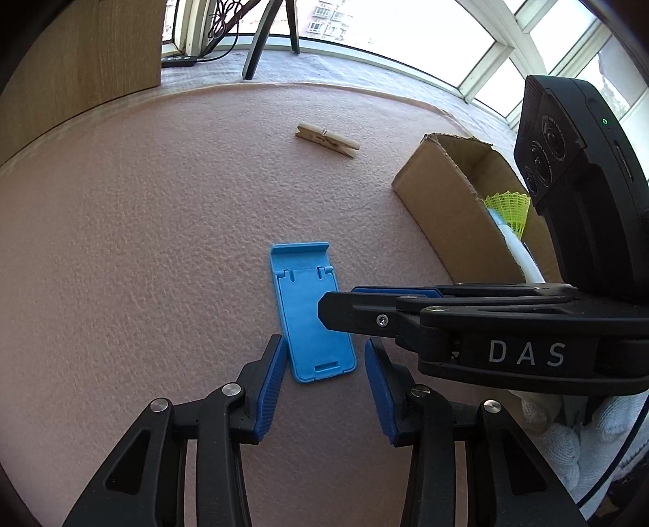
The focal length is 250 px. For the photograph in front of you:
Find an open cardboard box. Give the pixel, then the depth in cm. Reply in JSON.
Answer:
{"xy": [442, 195], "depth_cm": 16.9}

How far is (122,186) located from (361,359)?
0.203 m

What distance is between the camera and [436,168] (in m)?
0.163

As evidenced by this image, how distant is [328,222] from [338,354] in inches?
3.52

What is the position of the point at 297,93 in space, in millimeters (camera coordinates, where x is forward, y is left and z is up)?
(243, 34, 223)

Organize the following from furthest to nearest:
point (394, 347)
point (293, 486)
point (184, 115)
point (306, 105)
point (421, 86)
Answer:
1. point (421, 86)
2. point (306, 105)
3. point (184, 115)
4. point (394, 347)
5. point (293, 486)

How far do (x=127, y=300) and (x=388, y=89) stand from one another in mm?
505

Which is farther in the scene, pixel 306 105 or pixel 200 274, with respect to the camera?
pixel 306 105

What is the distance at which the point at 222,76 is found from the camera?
0.224 metres

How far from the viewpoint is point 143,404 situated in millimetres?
89

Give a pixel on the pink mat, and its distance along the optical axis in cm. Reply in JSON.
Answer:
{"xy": [162, 243], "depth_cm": 12.5}

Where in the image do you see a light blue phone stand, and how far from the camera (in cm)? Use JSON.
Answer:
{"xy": [312, 312], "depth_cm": 13.6}

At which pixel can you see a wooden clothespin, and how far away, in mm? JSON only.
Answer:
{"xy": [327, 140], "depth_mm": 201}

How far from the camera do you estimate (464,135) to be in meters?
0.390

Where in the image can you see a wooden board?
(81, 53)

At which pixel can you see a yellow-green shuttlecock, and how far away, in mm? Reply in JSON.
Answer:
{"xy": [509, 207], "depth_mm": 208}

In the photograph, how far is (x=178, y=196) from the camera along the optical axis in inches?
5.53

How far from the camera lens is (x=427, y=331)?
0.246 feet

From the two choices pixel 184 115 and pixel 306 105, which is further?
pixel 306 105

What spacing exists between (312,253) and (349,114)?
0.210m

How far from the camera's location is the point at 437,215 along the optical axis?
0.181m

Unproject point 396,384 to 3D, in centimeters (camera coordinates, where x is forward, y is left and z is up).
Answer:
(8.0, -2.5, -3.8)

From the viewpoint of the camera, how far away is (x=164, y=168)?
14.5 cm
